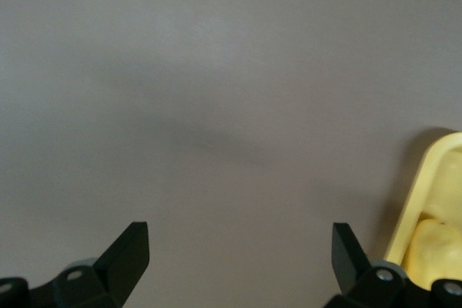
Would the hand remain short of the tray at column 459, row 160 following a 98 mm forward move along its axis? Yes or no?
yes

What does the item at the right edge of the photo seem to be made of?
Probably plastic

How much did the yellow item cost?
I can't tell what it cost from the photo.

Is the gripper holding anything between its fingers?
No, the space between the gripper's fingers is empty.

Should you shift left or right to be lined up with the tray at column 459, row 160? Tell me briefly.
Right, as far as I can tell.

